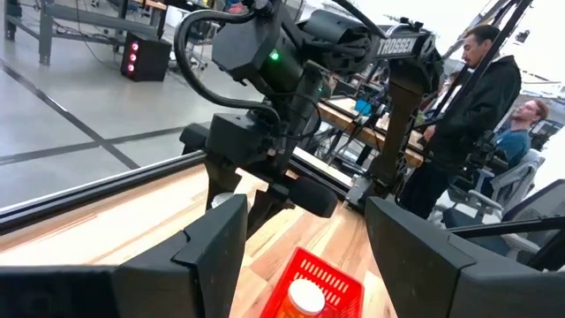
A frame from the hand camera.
Which direction should the gripper move sideways to give the red basket at [342, 288] a wide berth?
(A) right (B) left
B

With a reach of 20 cm from the fingertips, would the gripper be unable to touch the white cap at [305, 292] without moving the arm?
(A) No (B) Yes
B

